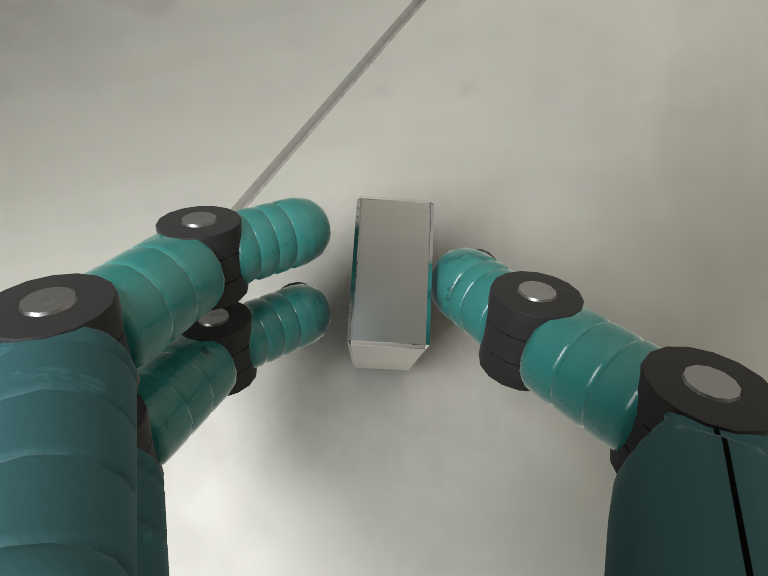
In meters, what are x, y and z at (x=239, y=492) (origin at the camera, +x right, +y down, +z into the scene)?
(-0.042, 0.059, 0.149)

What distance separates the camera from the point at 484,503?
0.151 metres

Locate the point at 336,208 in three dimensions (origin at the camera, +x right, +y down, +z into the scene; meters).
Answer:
(-0.016, -0.027, 0.172)

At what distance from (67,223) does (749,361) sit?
8.79 inches

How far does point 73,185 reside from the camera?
0.562ft

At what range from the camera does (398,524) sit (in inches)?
5.85

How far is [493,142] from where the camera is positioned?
0.180 meters

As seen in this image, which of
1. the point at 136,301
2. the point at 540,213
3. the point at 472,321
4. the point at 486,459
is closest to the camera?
the point at 136,301

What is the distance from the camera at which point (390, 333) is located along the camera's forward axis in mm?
112

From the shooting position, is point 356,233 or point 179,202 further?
point 179,202

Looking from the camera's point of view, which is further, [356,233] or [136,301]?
[356,233]

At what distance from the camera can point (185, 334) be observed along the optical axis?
10.8cm

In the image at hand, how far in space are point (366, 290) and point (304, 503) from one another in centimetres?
7.4

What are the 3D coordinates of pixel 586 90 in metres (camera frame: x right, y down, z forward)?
(0.073, -0.071, 0.187)

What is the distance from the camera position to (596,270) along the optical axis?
0.557 ft

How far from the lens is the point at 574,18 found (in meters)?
0.194

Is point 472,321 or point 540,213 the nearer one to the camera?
point 472,321

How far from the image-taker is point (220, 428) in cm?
15.4

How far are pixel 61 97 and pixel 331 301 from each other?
11.9cm

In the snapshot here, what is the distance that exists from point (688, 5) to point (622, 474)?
20.1 cm

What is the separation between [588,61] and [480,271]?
0.123 m

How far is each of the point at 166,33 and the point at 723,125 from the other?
20.3 centimetres

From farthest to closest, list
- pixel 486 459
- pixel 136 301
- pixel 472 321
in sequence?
pixel 486 459 > pixel 472 321 > pixel 136 301
